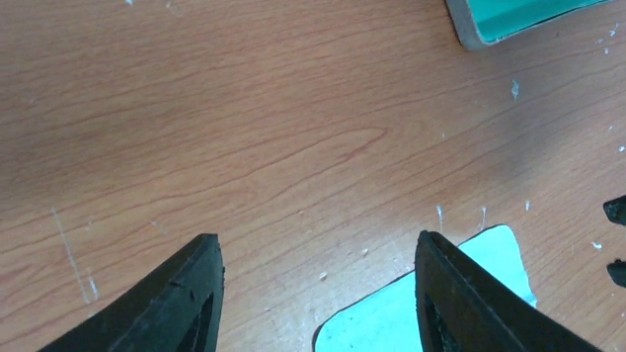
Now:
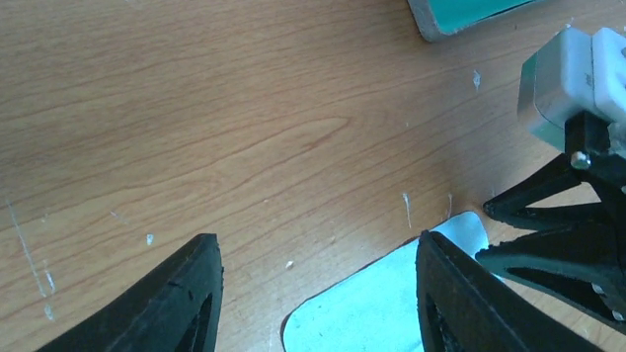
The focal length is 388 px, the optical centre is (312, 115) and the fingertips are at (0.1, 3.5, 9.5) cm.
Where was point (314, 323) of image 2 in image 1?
[345, 334]
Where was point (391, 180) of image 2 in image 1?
[425, 192]
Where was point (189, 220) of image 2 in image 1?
[225, 230]
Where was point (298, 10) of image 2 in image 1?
[337, 17]
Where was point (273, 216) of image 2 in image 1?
[307, 227]
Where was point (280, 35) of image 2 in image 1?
[319, 42]
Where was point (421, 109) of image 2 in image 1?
[458, 119]
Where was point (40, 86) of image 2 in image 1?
[85, 95]
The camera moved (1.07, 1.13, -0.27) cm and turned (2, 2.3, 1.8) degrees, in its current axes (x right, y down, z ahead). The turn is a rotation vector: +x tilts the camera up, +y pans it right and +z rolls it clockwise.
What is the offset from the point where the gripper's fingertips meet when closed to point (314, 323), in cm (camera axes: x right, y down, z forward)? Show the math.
Same point in image 1: (345, 334)
Lens distortion: small
Corrected for the turn = (345, 334) rotated by (-2, -2.3, -1.8) degrees = (337, 351)
Disparity in y = 351 − 323 = 28 px
Pixels from centre = 351 − 115 = 236 px
Depth = (focal length × move down − pixels from centre × move ahead) / disparity = (388 × 1.13 − 236 × (-0.27)) / 28 = (438.44 − (-63.72)) / 28 = 502.16 / 28 = 17.9 cm
Right of the camera = (x − centre x) × depth / focal length = (314 − 312) × 17.9 / 388 = 0.1 cm
Down from the camera = (y − centre y) × depth / focal length = (323 − 115) × 17.9 / 388 = 9.6 cm
Offset = (right, down, depth) − fingertips = (0.1, 9.6, 17.9) − (0.1, 3.5, 9.5) = (0.0, 6.1, 8.4) cm
Between the fingers? no
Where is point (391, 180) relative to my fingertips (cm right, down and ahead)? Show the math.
Same point in image 1: (425, 192)
Lens distortion: small
Corrected for the turn = (425, 192) rotated by (-2, -2.3, -1.8) degrees = (412, 202)
Disparity in y = 202 − 180 = 22 px
Pixels from centre = 202 − 115 = 87 px
Depth = (focal length × move down − pixels from centre × move ahead) / disparity = (388 × 1.13 − 87 × (-0.27)) / 22 = (438.44 − (-23.49)) / 22 = 461.93 / 22 = 21.0 cm
Right of the camera = (x − centre x) × depth / focal length = (391 − 312) × 21.0 / 388 = 4.3 cm
Down from the camera = (y − centre y) × depth / focal length = (180 − 115) × 21.0 / 388 = 3.5 cm
Offset = (right, down, depth) − fingertips = (4.3, 3.5, 21.0) − (0.1, 3.5, 9.5) = (4.2, 0.0, 11.5) cm
Between the fingers? no
